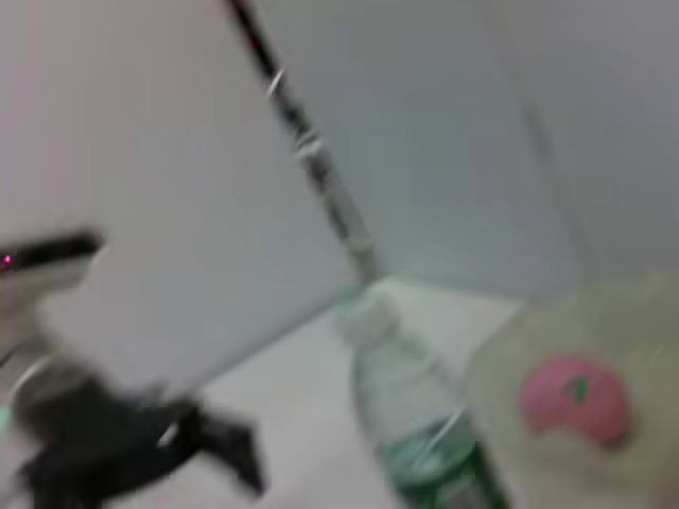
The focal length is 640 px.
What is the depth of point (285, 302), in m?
0.894
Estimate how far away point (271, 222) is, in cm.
87.4
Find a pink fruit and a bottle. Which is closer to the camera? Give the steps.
Pink fruit: at (571, 392), depth ≈ 41.1 cm
Bottle: at (416, 423), depth ≈ 33.6 cm
Depths: 33.6 < 41.1
Closer to the camera: bottle
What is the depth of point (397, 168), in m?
0.745
